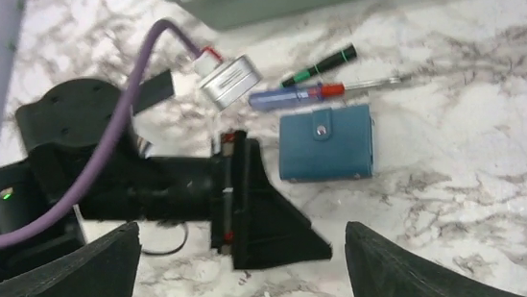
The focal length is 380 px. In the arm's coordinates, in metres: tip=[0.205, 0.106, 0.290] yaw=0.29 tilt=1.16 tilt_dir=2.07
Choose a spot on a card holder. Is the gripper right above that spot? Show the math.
Card holder: at (325, 143)
Where the gripper would land: (371, 257)
Error right in the picture ≈ -0.034 m
Error up in the picture ≈ 0.124 m
Picture right, in the arm's axes = (cos(yaw), sin(yaw)) = (cos(0.29), sin(0.29)) = (0.958, 0.286)
Picture up, in the arm's axes = (-sin(yaw), cos(yaw)) = (-0.286, 0.958)
Move = error right × picture right + error up × picture up = -0.034 × (0.958, 0.286) + 0.124 × (-0.286, 0.958) = (-0.068, 0.109) m
Target = tip + move = (0.205, 0.106) + (-0.068, 0.109) = (0.137, 0.215) m
Length of the move = √((-0.068)² + 0.109²) = 0.128 m
Lined up (within 0.02 m)? 0.128 ≥ 0.02, so no
